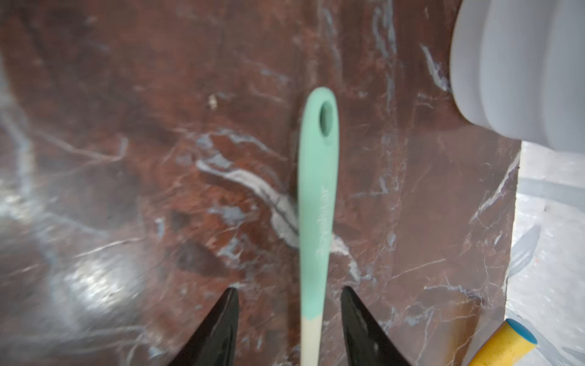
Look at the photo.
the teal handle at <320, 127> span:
117 millimeters
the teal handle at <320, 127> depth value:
94 millimeters
